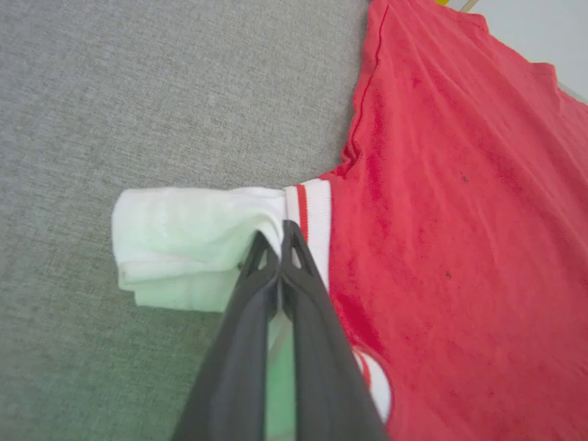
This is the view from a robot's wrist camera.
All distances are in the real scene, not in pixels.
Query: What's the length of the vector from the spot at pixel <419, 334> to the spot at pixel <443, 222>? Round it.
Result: 7 cm
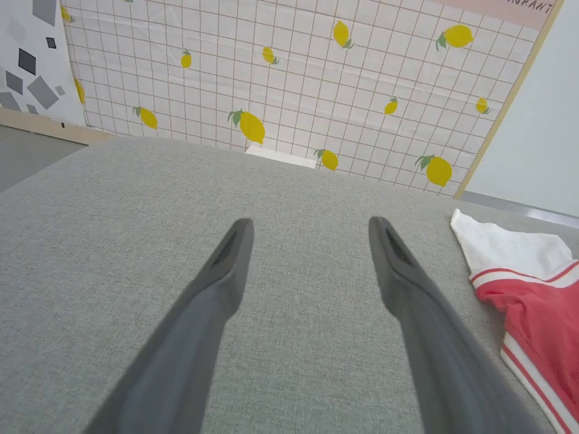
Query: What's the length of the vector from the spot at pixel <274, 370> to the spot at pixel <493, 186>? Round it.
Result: 122 cm
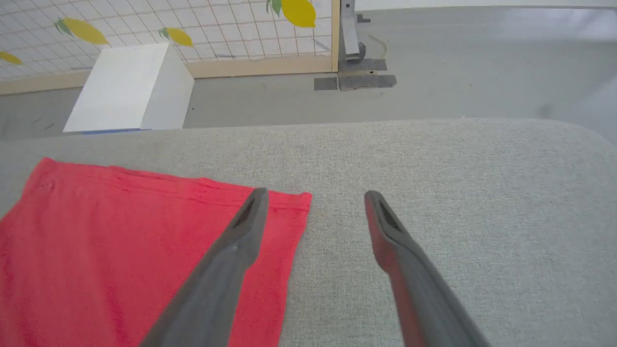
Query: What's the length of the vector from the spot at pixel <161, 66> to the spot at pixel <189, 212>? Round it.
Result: 60 cm
